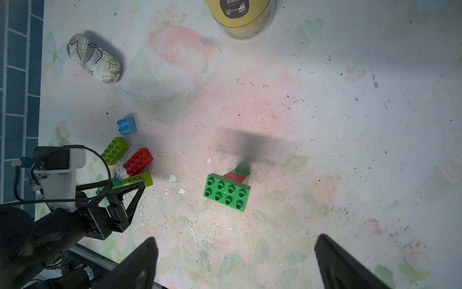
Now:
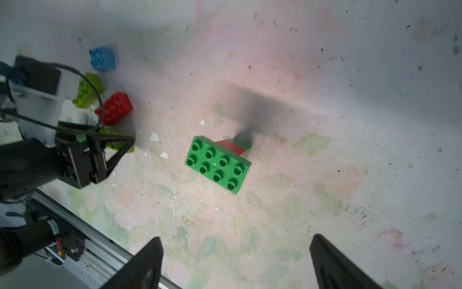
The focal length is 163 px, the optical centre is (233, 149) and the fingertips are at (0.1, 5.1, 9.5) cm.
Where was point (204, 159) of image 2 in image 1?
[217, 190]
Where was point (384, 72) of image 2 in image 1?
[333, 105]
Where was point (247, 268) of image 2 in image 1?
[264, 277]
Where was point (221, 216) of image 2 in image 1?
[234, 234]
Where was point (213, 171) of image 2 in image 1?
[224, 197]
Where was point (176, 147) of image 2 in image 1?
[191, 183]
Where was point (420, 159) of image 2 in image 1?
[374, 161]
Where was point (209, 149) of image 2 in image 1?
[219, 182]
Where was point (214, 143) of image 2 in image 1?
[222, 177]
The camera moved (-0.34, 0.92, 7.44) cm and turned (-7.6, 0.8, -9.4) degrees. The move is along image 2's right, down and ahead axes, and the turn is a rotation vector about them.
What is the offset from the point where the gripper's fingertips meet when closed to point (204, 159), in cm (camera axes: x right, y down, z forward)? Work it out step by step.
In image 1: (217, 190)
Lens distortion: small
With the camera's turn undone = (217, 190) rotated by (7.6, -0.8, 9.4) degrees = (210, 165)
Disparity in x = 210 - 204 = 6 px, too small to triangulate
Estimated depth ~ 16.5 cm
Right of the camera = (x - centre x) * depth / focal length = (204 - 233) * 16.5 / 163 = -2.9 cm
Down from the camera = (y - centre y) * depth / focal length = (159 - 149) * 16.5 / 163 = 1.0 cm
From the fingertips = (right, down, depth) - fingertips = (-2.9, 1.0, 16.5) - (0.1, 5.1, 9.5) = (-3.0, -4.1, 7.0) cm
If I closed now, would that point be between the fingertips? no
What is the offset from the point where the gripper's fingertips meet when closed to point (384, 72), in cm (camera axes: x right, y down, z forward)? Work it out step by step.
In image 1: (333, 105)
Lens distortion: small
With the camera's turn undone = (333, 105) rotated by (7.6, -0.8, 9.4) degrees = (342, 99)
Disparity in x = 342 - 384 = -42 px
Pixels from centre = 342 - 233 = 109 px
Depth = (focal length * move right - pixels from centre * move ahead) / disparity = (163 * (-0.34) - 109 * 7.44) / (-42) = (-55.42 - 810.96) / (-42) = -866.38 / (-42) = 20.6 cm
Right of the camera ~ 19.1 cm
Down from the camera ~ -9.1 cm
From the fingertips = (right, down, depth) - fingertips = (19.1, -9.1, 20.6) - (0.1, 5.1, 9.5) = (19.0, -14.2, 11.1) cm
If I closed now, would that point be between the fingertips? no
